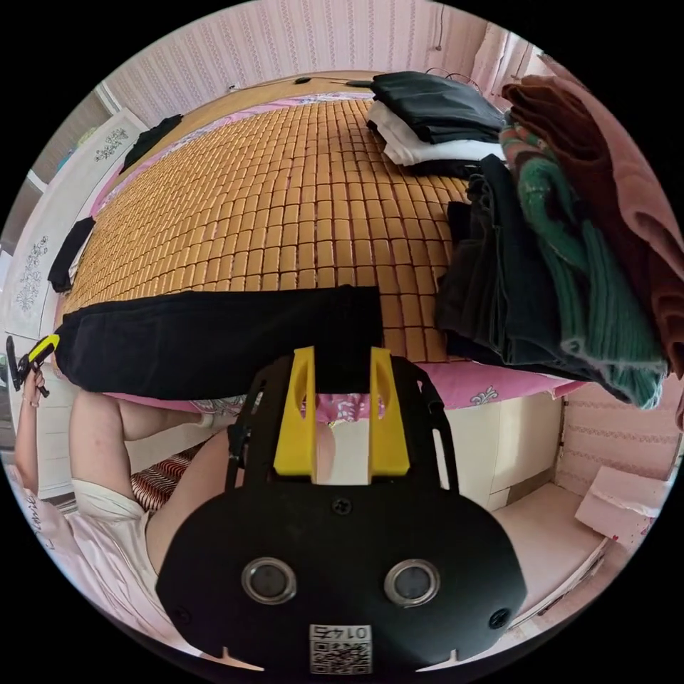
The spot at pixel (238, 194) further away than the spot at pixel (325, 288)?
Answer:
yes
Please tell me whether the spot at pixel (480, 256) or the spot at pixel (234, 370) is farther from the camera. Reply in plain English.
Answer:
I'd go with the spot at pixel (234, 370).
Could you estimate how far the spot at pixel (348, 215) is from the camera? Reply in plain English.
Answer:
It's about 10.2 inches away.
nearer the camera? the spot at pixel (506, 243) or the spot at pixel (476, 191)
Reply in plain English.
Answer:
I'd say the spot at pixel (506, 243).
